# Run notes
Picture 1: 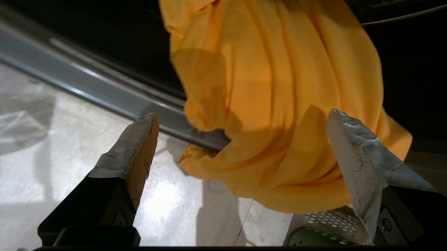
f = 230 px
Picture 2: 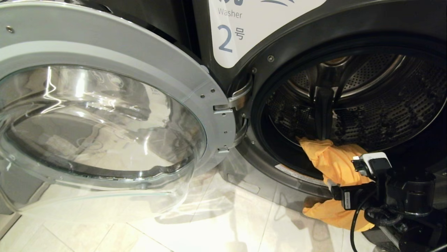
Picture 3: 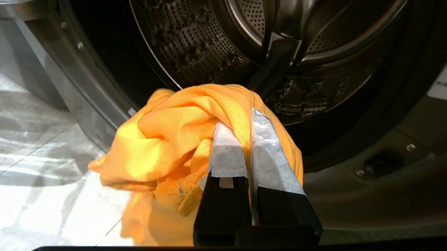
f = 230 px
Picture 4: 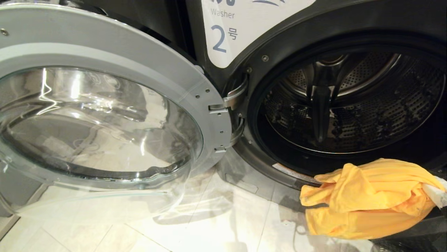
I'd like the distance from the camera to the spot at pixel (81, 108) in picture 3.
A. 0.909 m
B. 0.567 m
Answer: B.
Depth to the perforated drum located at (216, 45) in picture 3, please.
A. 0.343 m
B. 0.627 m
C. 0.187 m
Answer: B.
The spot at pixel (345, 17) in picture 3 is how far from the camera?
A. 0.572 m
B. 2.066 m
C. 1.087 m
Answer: A.
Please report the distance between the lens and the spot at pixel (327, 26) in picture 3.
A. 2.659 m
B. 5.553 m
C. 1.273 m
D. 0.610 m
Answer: D.
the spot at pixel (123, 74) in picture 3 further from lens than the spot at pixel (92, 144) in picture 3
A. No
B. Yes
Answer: A.
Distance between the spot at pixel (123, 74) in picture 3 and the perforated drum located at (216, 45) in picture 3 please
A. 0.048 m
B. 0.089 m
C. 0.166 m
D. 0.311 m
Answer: D.
